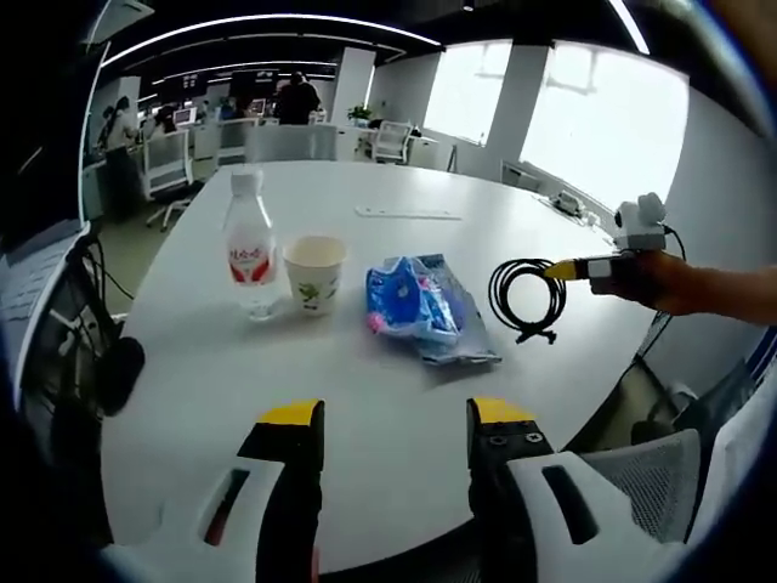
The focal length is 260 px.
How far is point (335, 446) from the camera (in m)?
0.19
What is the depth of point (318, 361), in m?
0.26
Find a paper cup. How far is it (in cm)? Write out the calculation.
Location: (306, 258)
Endpoints: (314, 236), (314, 315)
Span in the image = 315 − 236 = 79 px
Real span ≈ 9.6 cm
Distance = focal length × real span / span in the image = 260 × 9.6 / 79 = 31.6 cm
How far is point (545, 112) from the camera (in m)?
2.04
